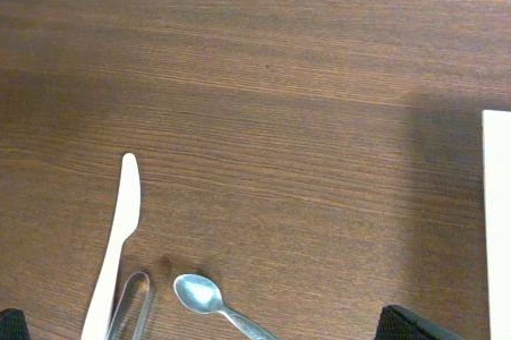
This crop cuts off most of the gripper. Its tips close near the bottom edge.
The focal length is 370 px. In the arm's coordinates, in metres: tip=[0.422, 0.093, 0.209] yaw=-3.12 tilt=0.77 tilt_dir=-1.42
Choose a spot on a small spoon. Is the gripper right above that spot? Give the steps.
Small spoon: pixel (231, 315)
Spot straight below the gripper: (237, 316)
Gap right in the image: about -0.005 m
Gap up in the image: about 0.001 m
Image right, in the arm's axes = (cos(yaw), sin(yaw)) = (cos(-3.12), sin(-3.12)) = (-1.000, -0.022)
Image up, in the arm's axes = (-sin(yaw), cos(yaw)) = (0.022, -1.000)
Move = gap right * image right + gap up * image up = -0.005 * (-1.000, -0.022) + 0.001 * (0.022, -1.000) = (0.005, -0.001) m
New position = tip + move = (0.422, 0.093) + (0.005, -0.001) = (0.427, 0.092) m
Distance to move = sqrt(0.005^2 + (-0.001)^2) = 0.005 m
Lined up (within 0.02 m)? 0.005 < 0.02, so yes
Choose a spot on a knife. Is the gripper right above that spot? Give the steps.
Knife: pixel (113, 253)
Spot straight below the gripper: (237, 316)
Gap right in the image: about -0.109 m
Gap up in the image: about 0.053 m
Image right, in the arm's axes = (cos(yaw), sin(yaw)) = (cos(-3.12), sin(-3.12)) = (-1.000, -0.022)
Image up, in the arm's axes = (-sin(yaw), cos(yaw)) = (0.022, -1.000)
Move = gap right * image right + gap up * image up = -0.109 * (-1.000, -0.022) + 0.053 * (0.022, -1.000) = (0.110, -0.051) m
New position = tip + move = (0.422, 0.093) + (0.110, -0.051) = (0.532, 0.042) m
Distance to move = sqrt(0.110^2 + (-0.051)^2) = 0.121 m
Lined up (within 0.02 m)? 0.121 >= 0.02, so no
